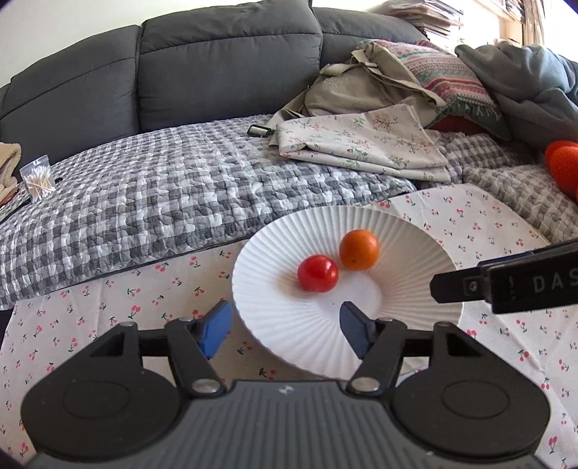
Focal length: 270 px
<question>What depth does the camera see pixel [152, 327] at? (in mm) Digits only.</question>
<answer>236</answer>
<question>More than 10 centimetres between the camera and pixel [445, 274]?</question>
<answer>Yes.</answer>
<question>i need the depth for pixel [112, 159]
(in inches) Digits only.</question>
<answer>20</answer>
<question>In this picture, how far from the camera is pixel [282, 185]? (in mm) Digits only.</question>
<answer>369</answer>
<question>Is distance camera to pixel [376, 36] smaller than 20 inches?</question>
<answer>No.</answer>
